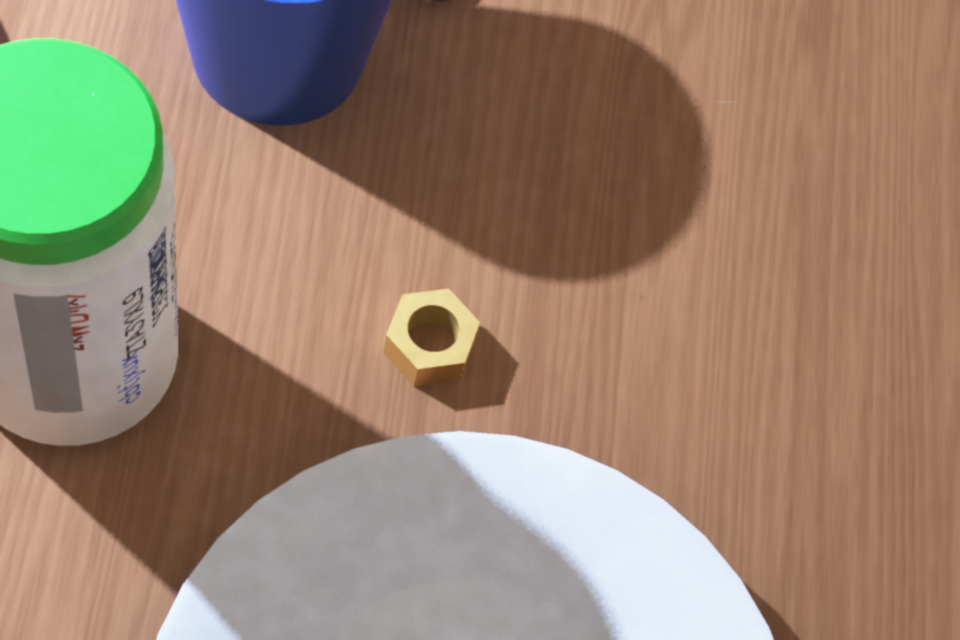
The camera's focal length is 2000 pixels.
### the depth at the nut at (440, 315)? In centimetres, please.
62.7

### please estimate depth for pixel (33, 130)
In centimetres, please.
49.6

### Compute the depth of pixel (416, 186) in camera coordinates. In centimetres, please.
65.4

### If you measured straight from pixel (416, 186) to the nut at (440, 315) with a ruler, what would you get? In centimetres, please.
5.1

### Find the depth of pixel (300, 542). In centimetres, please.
58.0

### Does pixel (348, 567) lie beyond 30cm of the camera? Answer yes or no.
Yes

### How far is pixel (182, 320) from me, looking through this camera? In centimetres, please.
62.3

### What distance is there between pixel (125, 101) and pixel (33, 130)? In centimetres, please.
2.4

